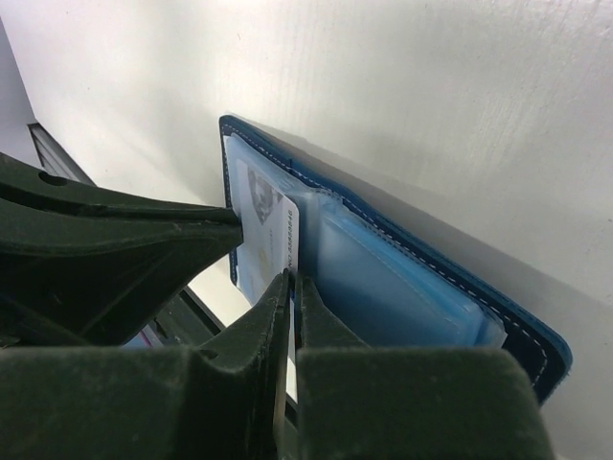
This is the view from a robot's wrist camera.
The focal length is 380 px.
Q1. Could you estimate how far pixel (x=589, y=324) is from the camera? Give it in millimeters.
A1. Around 92 mm.

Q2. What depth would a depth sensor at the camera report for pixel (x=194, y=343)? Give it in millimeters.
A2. Pixel (x=194, y=343) sits about 345 mm away.

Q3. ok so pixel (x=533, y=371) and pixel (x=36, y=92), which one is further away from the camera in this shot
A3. My answer is pixel (x=36, y=92).

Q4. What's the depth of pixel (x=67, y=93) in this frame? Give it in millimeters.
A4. About 356 mm.

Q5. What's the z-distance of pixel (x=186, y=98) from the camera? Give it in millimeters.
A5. About 195 mm from the camera.

